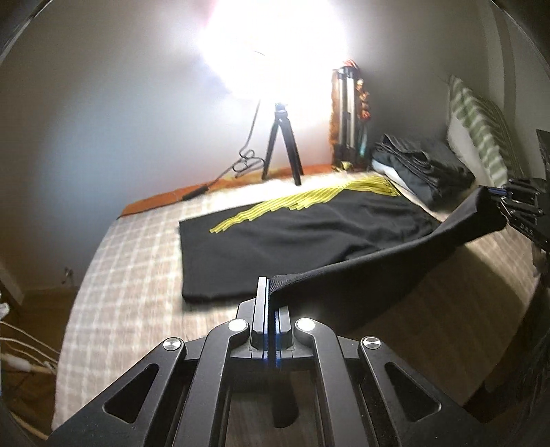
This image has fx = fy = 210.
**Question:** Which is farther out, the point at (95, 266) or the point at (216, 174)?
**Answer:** The point at (216, 174).

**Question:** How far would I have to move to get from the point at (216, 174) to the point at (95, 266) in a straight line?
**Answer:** 0.38 metres.

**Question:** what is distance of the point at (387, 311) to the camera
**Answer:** 0.21 metres.

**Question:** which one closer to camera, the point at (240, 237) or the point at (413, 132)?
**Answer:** The point at (240, 237).

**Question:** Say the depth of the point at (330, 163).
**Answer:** 0.60 metres.

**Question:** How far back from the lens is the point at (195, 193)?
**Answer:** 0.49 metres.

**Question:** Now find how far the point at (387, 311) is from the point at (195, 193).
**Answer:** 0.46 metres.

